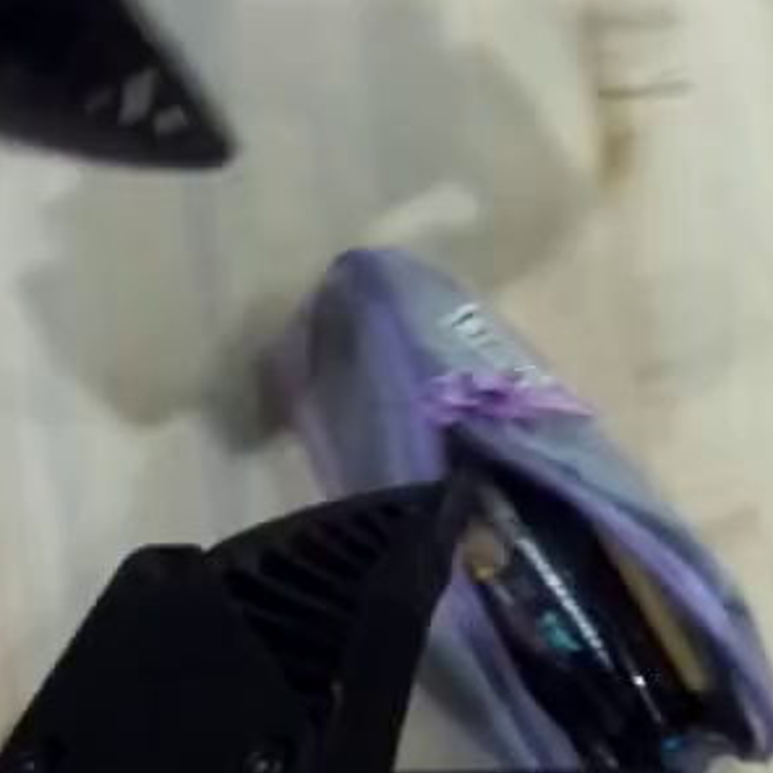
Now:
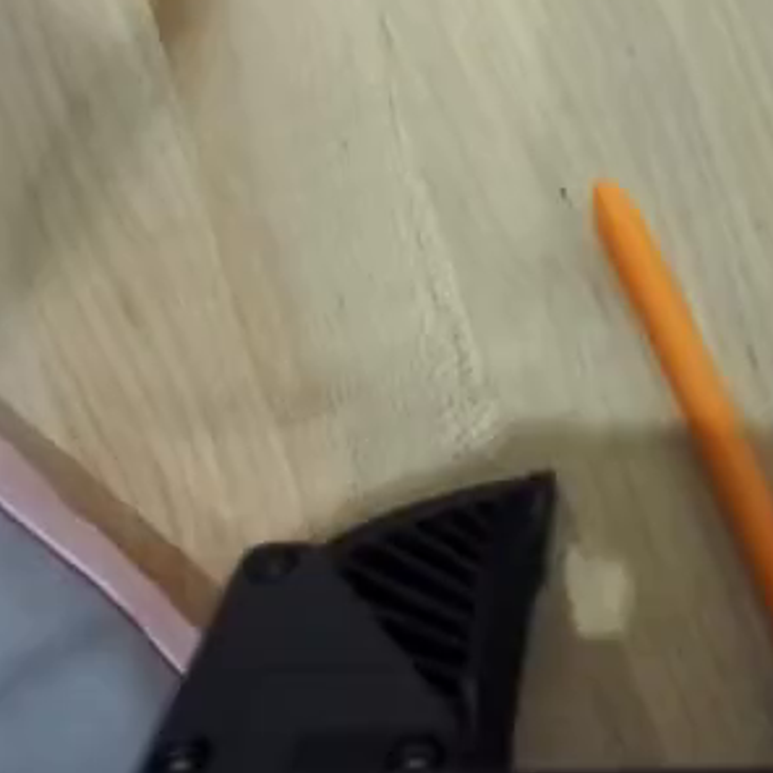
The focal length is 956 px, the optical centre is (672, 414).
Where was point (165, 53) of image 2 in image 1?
[604, 189]
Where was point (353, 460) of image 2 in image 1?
[666, 407]
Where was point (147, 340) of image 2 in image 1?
[570, 323]
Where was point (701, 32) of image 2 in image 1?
out of view
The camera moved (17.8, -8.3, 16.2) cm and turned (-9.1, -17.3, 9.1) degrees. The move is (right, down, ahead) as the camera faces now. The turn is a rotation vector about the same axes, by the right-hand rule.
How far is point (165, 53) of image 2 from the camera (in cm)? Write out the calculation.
Match in image 1: (604, 189)
Lens distortion: small
Without the rotation = (604, 189) rotated by (9.1, 17.3, -9.1) degrees = (849, 5)
Disparity in x = 849 − 165 = 684 px
Pixels from centre = 849 − 672 = 177 px
Depth = (focal length × move right − pixels from centre × move ahead) / disparity = (956 × 17.8 − 177 × 16.2) / 684 = (17016.8 − 2867.4) / 684 = 14149.4 / 684 = 20.7 cm
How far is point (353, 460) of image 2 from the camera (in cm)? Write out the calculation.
Match in image 1: (666, 407)
Lens distortion: small
Without the rotation = (666, 407) rotated by (9.1, 17.3, -9.1) degrees = (951, 226)
Disparity in x = 951 − 353 = 598 px
Pixels from centre = 951 − 672 = 279 px
Depth = (focal length × move right − pixels from centre × move ahead) / disparity = (956 × 17.8 − 279 × 16.2) / 598 = (17016.8 − 4519.8) / 598 = 12497 / 598 = 20.9 cm
